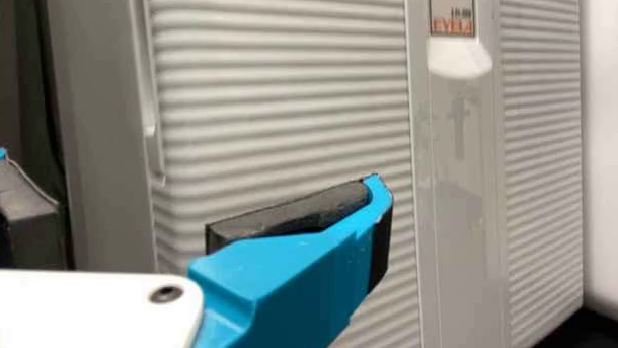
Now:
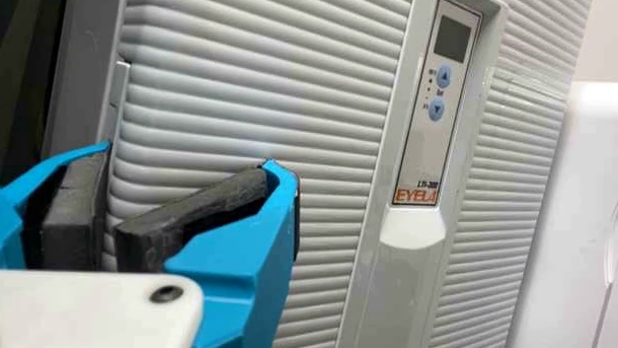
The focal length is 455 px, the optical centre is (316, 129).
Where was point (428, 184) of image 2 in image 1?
[461, 12]
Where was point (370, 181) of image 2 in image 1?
[404, 7]
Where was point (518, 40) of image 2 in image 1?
out of view
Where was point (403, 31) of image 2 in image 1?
out of view
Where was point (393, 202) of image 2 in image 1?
[431, 32]
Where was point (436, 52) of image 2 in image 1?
out of view
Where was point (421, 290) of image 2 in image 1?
[483, 119]
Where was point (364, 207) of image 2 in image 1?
[405, 35]
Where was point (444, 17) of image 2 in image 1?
out of view
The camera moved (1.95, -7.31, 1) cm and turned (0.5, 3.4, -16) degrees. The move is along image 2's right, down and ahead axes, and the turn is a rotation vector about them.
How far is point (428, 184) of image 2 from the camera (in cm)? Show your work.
Match in image 1: (461, 12)
Lens distortion: small
Without the rotation = (461, 12) rotated by (-0.5, -3.4, 16) degrees = (457, 58)
Parallax in y = 58 - 184 = -126 px
Pixels from centre = 58 - 129 = -71 px
Depth = (focal length * move down - pixels from centre * move ahead) / parallax = (455 * (-7.31) - (-71) * 1) / (-126) = (-3326.05 - (-71)) / (-126) = -3255.05 / (-126) = 25.8 cm
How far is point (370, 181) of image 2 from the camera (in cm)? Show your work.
Match in image 1: (404, 7)
Lens distortion: small
Without the rotation = (404, 7) rotated by (-0.5, -3.4, 16) degrees = (406, 37)
Parallax in y = 37 - 181 = -144 px
Pixels from centre = 37 - 129 = -92 px
Depth = (focal length * move down - pixels from centre * move ahead) / parallax = (455 * (-7.31) - (-92) * 1) / (-144) = (-3326.05 - (-92)) / (-144) = -3234.05 / (-144) = 22.5 cm
